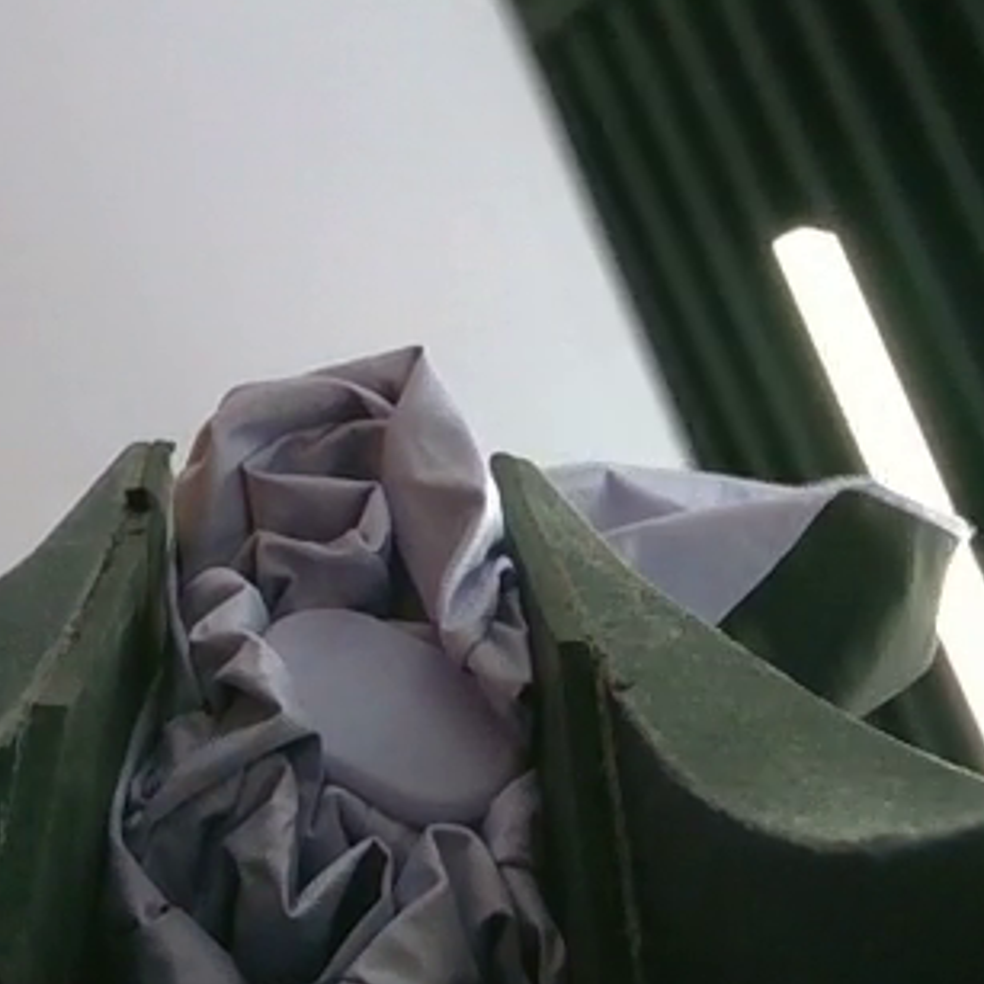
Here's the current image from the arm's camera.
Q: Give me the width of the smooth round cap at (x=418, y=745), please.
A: 1.4 centimeters.
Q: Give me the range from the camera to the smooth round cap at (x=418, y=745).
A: 10.9 centimeters.
